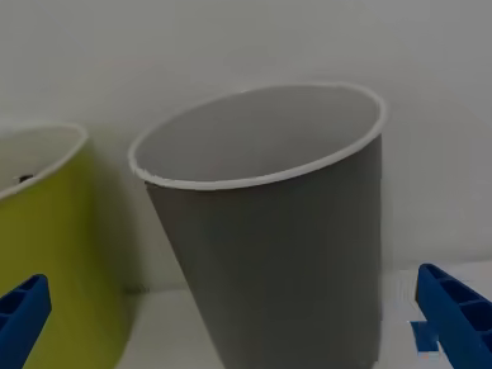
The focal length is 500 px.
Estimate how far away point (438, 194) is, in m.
0.523
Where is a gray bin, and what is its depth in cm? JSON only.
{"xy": [277, 223], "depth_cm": 33.1}
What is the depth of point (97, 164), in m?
0.549
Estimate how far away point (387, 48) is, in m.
0.468
